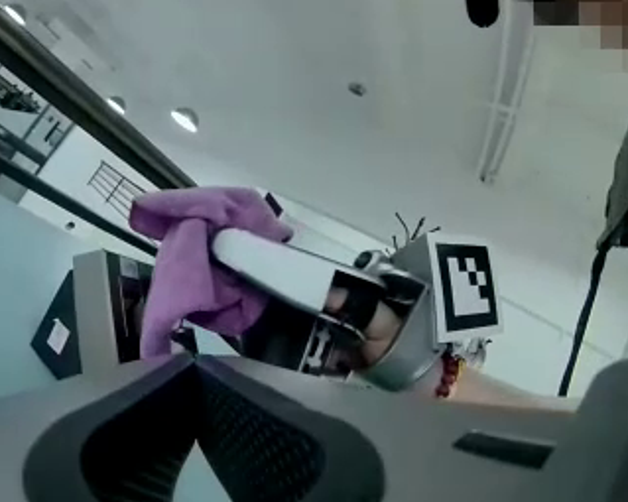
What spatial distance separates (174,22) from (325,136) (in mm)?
2599

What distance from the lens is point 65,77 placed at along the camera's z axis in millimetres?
362

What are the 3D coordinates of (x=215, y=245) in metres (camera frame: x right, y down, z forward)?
(-0.059, -0.003, 0.175)

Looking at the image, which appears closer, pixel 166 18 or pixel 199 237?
pixel 199 237

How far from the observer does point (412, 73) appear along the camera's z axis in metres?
2.855

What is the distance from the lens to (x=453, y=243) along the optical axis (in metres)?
0.199

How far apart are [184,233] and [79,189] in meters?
7.019

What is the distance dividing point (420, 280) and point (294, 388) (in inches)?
4.75

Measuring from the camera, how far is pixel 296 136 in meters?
4.160

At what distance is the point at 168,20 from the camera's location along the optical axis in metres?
2.855

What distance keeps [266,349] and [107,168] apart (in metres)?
7.005

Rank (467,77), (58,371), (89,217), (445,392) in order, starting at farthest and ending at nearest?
(467,77)
(89,217)
(445,392)
(58,371)

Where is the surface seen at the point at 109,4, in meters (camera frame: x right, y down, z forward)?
(-2.673, -3.568, 2.654)

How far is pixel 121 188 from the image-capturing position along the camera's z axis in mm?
5323

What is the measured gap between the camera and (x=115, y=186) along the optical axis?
17.379 ft

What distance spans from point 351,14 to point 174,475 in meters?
3.335

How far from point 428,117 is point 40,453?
381.7cm

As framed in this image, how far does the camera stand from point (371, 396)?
0.091 m

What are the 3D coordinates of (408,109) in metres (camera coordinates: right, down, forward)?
(1.142, -1.535, 3.264)

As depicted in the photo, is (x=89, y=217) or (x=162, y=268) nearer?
(x=162, y=268)

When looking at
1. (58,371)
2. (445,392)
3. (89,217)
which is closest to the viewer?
(58,371)

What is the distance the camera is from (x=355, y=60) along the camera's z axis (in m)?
2.884
